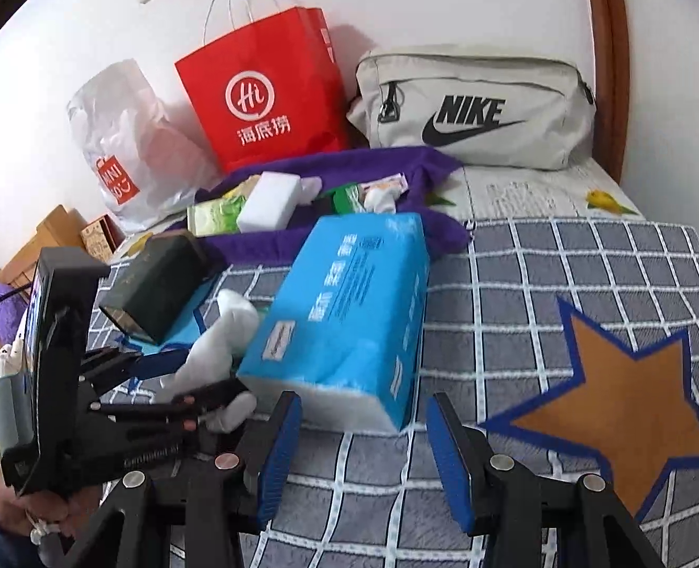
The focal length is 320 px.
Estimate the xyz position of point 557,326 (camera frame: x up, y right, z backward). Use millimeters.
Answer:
(-28, 153, -200)

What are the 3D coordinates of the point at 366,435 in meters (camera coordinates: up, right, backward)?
(-0.091, 0.009, -0.179)

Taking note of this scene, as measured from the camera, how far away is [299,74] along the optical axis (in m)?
0.394

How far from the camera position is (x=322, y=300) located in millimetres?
191

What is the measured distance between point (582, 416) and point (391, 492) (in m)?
0.124

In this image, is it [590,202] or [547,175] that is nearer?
[590,202]

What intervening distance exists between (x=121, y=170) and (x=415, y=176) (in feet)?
1.592

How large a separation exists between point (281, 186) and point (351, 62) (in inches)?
12.51

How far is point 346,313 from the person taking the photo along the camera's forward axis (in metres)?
0.179

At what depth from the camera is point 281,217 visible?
344 millimetres

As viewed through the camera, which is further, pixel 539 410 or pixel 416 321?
pixel 416 321

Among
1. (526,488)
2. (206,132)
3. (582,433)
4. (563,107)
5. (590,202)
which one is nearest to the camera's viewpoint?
(526,488)

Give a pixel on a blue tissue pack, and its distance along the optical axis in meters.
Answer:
(347, 318), 0.176 meters

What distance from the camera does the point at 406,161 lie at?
40.6cm

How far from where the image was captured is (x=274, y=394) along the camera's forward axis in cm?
17.7

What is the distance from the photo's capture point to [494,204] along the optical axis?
329 mm

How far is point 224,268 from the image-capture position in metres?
0.354

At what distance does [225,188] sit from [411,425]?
0.468 meters
